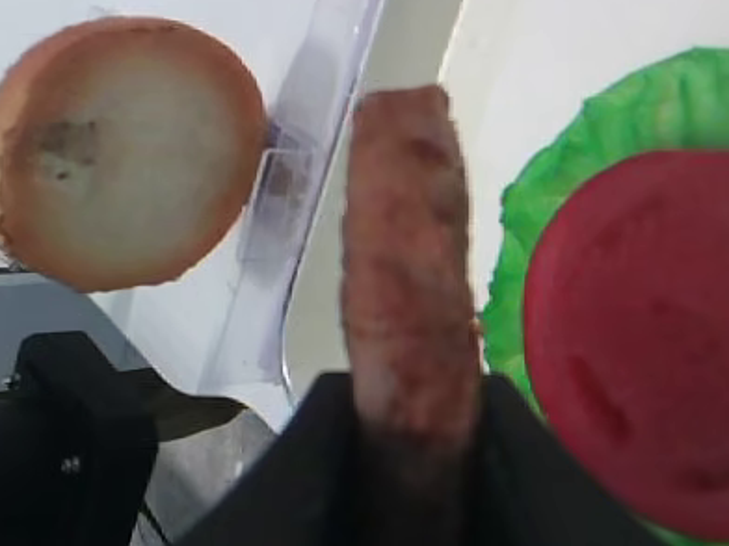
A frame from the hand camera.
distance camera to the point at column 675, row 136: 7.7 in
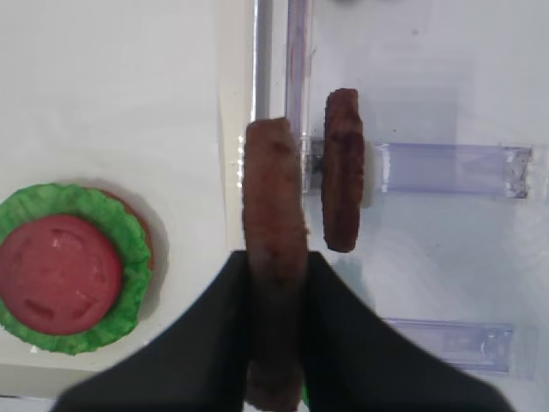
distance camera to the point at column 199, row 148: 11.5 in
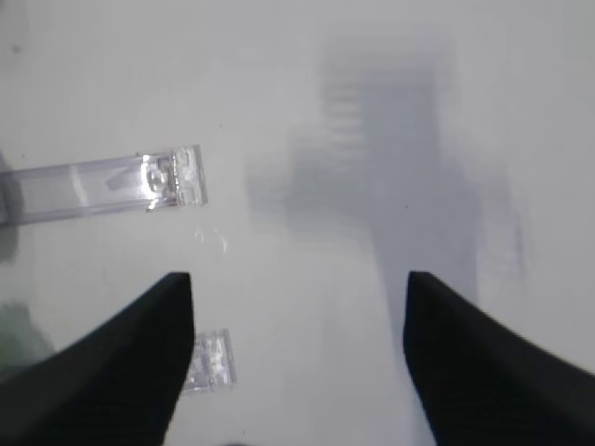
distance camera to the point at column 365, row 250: 11.9 in
